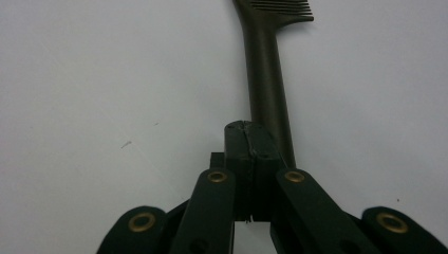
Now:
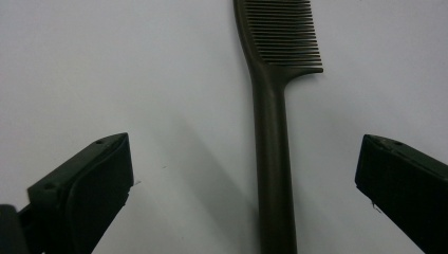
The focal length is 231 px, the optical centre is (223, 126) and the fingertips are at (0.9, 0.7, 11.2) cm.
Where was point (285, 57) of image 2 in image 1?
[275, 5]
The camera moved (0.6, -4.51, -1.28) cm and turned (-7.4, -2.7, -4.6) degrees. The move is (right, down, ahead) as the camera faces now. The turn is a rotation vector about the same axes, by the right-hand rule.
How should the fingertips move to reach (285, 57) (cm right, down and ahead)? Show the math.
Same point in image 1: (275, 5)
Lens distortion: small
With the camera's turn undone = (275, 5) rotated by (7.4, 2.7, 4.6) degrees = (303, -32)
Parallax in y = -32 - 57 = -89 px
Pixels from centre = -32 - 126 = -158 px
Depth = (focal length * move down - pixels from centre * move ahead) / parallax = (231 * (-4.51) - (-158) * (-1.28)) / (-89) = (-1041.81 - 202.24) / (-89) = -1244.05 / (-89) = 14.0 cm
Right of the camera = (x - centre x) * depth / focal length = (285 - 223) * 14.0 / 231 = 3.8 cm
Down from the camera = (y - centre y) * depth / focal length = (57 - 126) * 14.0 / 231 = -4.2 cm
Offset = (right, down, depth) - fingertips = (3.8, -4.2, 14.0) - (0.9, 0.7, 11.2) = (2.9, -4.9, 2.8) cm
Between the fingers? no
